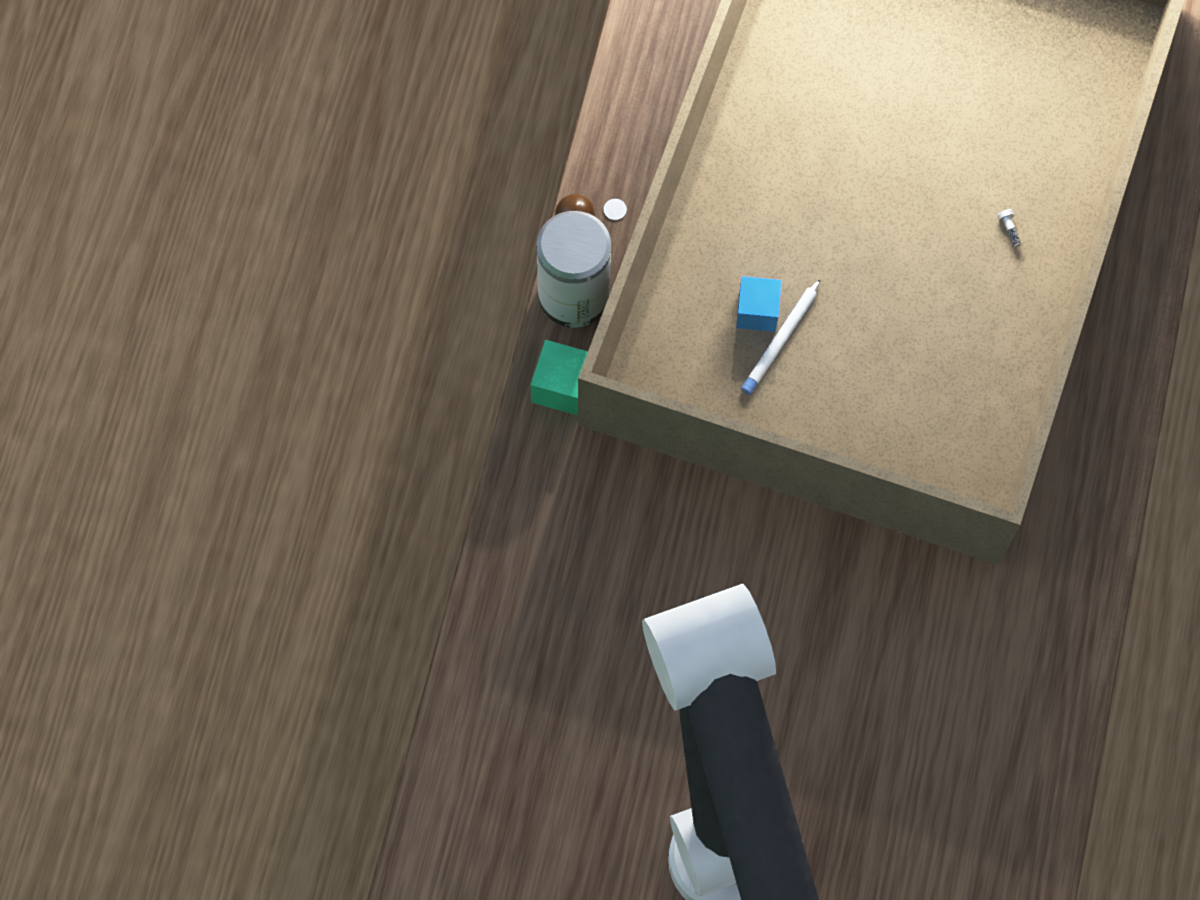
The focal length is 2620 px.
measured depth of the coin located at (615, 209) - 2.5m.
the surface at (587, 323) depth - 2.4m.
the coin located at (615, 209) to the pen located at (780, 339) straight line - 0.2m.
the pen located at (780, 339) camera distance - 2.4m.
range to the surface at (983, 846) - 2.3m.
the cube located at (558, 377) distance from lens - 2.4m.
